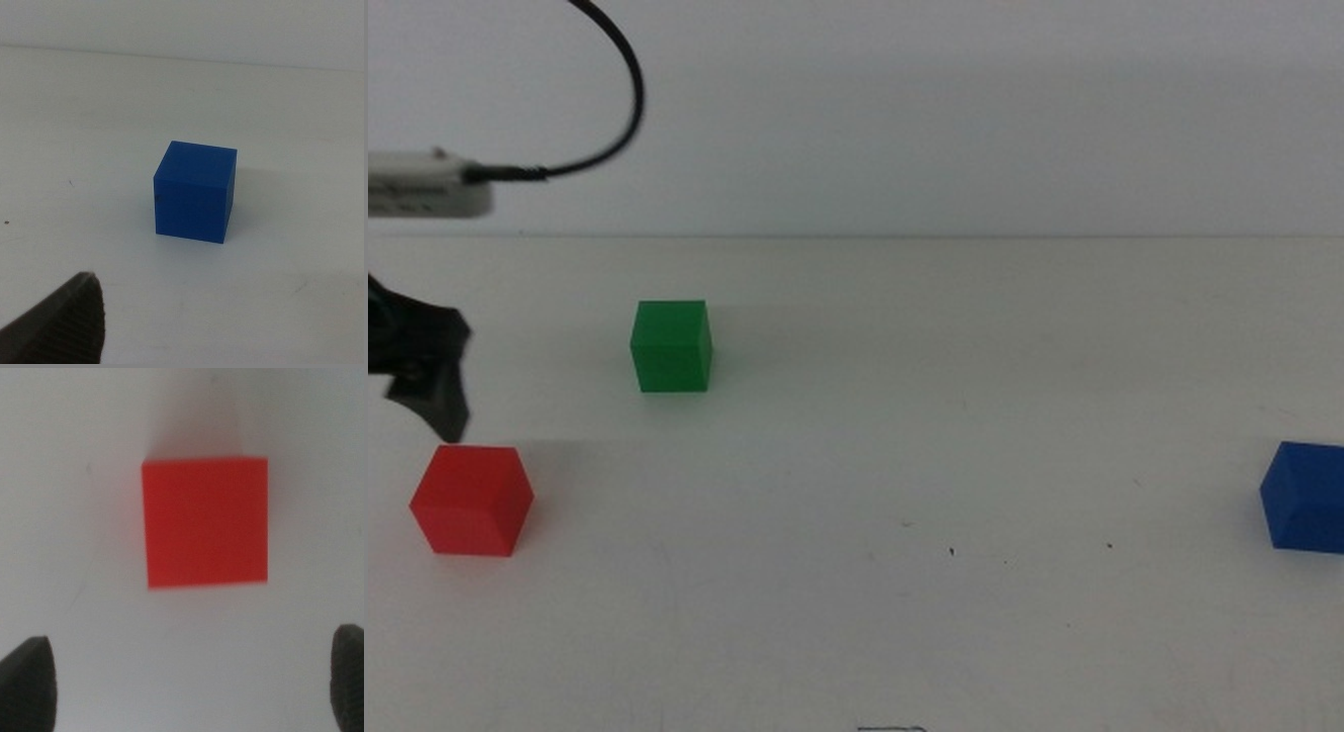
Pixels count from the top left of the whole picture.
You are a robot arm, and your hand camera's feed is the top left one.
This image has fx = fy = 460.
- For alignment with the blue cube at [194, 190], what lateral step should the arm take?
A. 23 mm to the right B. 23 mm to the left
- B
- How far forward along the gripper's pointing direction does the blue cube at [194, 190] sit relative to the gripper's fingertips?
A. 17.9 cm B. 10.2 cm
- A
